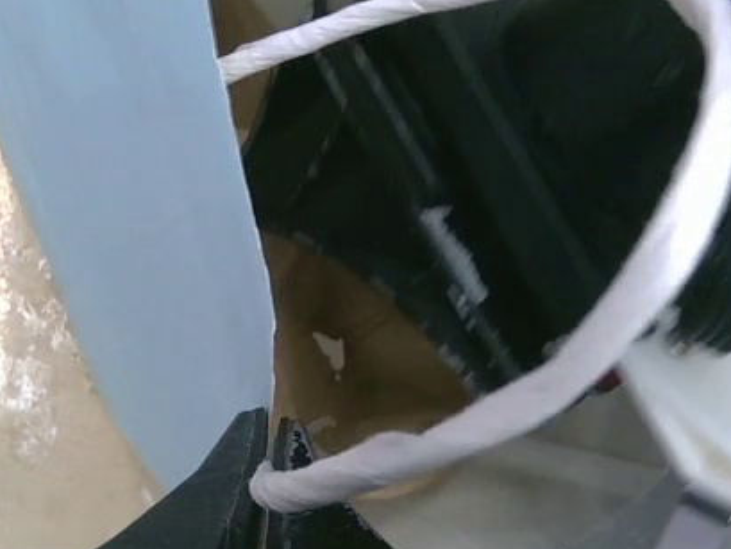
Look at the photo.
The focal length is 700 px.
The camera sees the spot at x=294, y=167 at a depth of 18.4 centimeters.
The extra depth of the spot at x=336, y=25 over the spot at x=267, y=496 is 4.8 centimeters.
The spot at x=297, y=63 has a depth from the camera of 16.9 centimeters.
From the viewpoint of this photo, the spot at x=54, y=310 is 37.8 centimeters away.
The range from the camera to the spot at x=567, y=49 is 12.9 centimeters.
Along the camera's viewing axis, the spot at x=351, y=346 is 25.7 centimeters out.
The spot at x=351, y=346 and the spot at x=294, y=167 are 9.2 centimeters apart.
